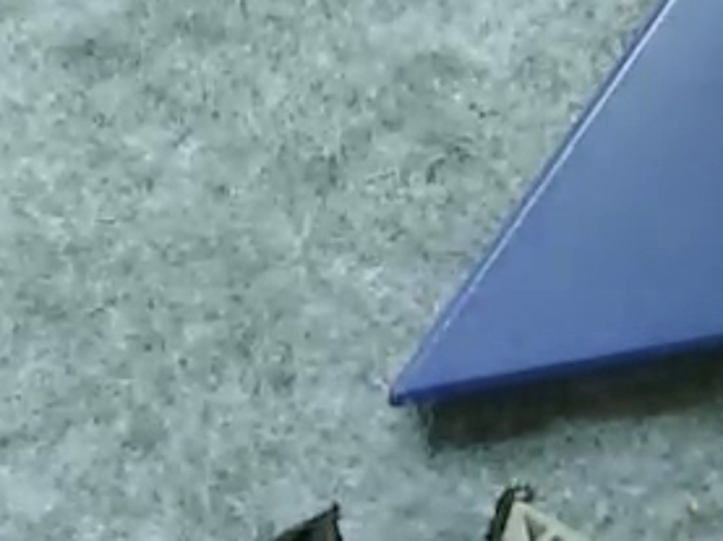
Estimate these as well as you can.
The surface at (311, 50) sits 14.5 centimeters from the camera.
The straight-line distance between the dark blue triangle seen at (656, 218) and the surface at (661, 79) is 1.5 centimeters.
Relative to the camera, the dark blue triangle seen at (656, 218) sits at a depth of 12.5 centimeters.
